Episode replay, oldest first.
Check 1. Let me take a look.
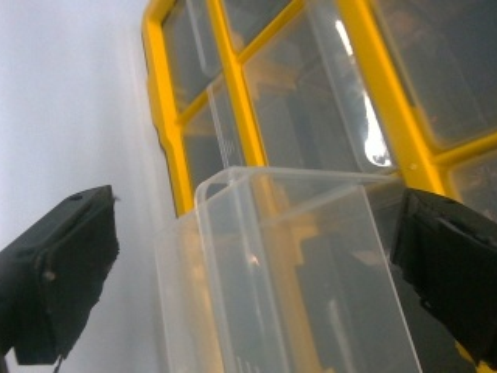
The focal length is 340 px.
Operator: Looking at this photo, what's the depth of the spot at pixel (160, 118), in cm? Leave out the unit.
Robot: 31.5
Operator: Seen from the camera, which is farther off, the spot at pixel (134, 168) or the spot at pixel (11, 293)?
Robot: spot at pixel (134, 168)
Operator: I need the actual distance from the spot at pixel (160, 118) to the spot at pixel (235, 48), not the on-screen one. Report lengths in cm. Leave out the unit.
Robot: 10.5
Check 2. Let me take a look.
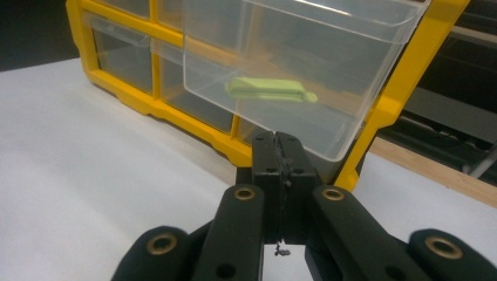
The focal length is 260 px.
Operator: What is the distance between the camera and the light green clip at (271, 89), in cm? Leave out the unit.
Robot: 14.1
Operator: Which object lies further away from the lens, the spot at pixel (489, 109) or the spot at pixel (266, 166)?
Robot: spot at pixel (489, 109)
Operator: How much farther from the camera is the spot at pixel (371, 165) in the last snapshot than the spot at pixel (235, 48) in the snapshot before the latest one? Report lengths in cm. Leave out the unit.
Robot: 9.4
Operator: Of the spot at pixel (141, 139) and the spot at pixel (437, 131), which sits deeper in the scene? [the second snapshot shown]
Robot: spot at pixel (437, 131)
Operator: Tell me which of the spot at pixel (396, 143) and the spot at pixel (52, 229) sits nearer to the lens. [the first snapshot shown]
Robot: spot at pixel (52, 229)
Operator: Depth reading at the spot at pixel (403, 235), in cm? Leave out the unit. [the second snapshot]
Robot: 25.9
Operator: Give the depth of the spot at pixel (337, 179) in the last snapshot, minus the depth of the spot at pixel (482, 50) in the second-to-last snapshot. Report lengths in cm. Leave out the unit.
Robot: 9.3
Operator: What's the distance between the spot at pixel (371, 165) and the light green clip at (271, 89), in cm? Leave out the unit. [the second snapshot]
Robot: 26.5
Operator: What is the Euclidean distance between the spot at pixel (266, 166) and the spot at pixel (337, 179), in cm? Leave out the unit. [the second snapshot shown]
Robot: 17.1
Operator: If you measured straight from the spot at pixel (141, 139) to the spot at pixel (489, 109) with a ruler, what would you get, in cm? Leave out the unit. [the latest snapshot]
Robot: 184.8
